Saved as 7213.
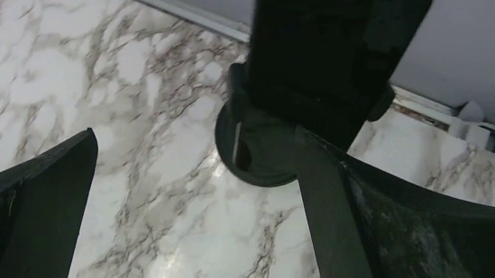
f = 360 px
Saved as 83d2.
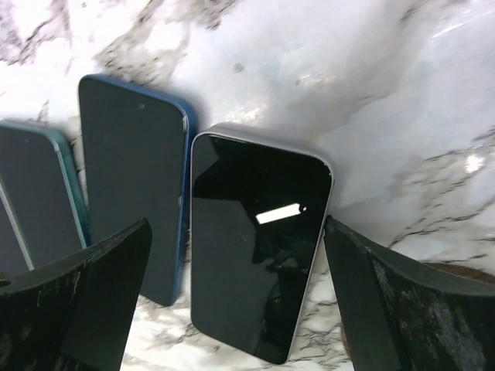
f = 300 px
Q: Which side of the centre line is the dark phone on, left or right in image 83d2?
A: left
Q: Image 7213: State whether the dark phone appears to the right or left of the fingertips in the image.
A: right
